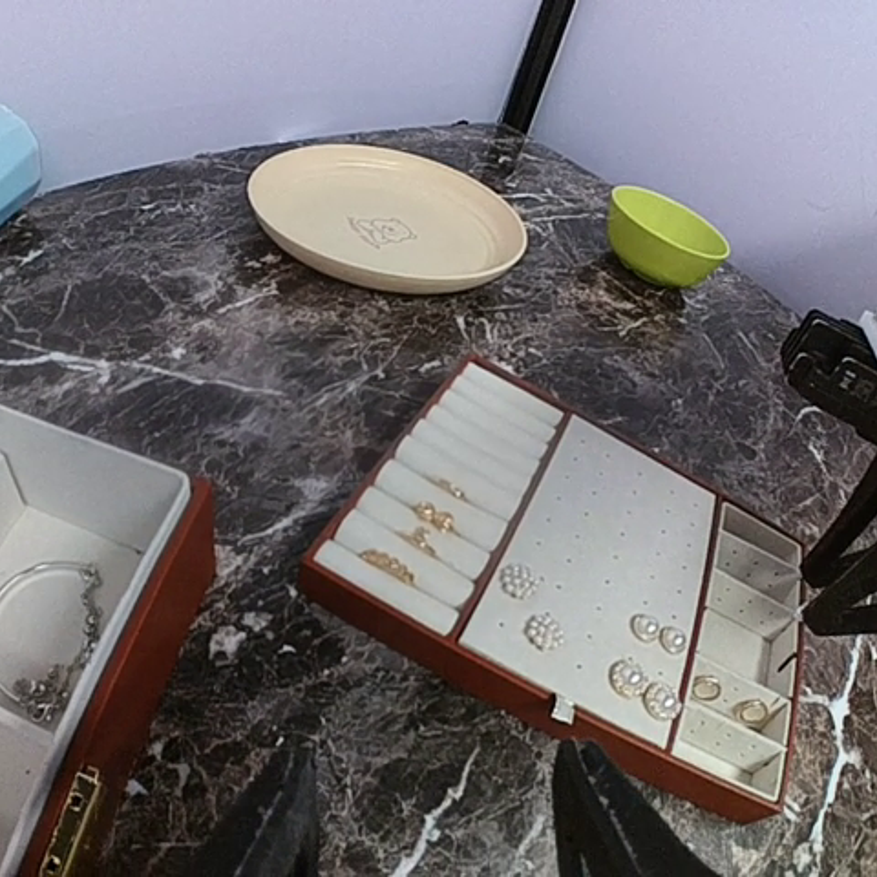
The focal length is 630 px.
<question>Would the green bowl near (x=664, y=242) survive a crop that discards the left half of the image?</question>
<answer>yes</answer>
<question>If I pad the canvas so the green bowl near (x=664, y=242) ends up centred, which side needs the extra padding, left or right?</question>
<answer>right</answer>
